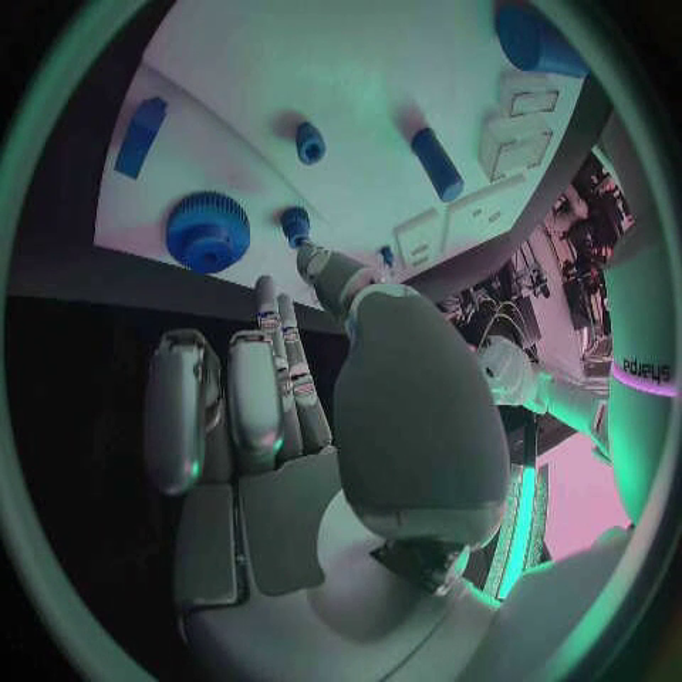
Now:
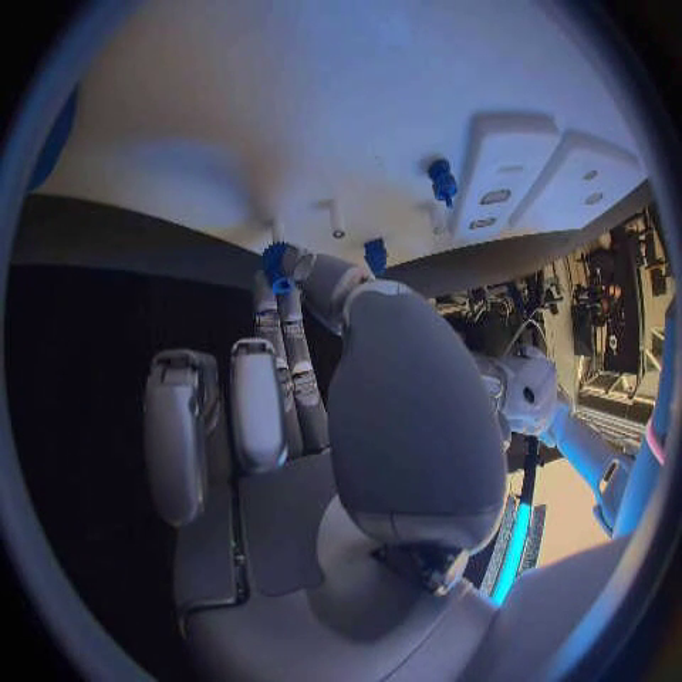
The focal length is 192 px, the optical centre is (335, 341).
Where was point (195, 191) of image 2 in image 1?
[276, 279]
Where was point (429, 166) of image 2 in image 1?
[380, 250]
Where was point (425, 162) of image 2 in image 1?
[377, 249]
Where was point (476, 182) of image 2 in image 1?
[405, 248]
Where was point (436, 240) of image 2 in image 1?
[399, 276]
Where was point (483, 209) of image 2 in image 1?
[417, 255]
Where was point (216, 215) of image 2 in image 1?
[282, 288]
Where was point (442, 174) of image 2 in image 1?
[386, 252]
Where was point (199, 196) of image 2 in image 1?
[277, 281]
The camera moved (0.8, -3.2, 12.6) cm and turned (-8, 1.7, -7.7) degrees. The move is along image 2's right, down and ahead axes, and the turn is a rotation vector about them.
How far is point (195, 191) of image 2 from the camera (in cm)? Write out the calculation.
In image 1: (276, 279)
Lens distortion: too large to triangulate
Depth by eye: about 7.2 cm
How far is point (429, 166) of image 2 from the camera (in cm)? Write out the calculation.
In image 1: (380, 250)
Lens distortion: too large to triangulate
Depth by eye: about 8.5 cm
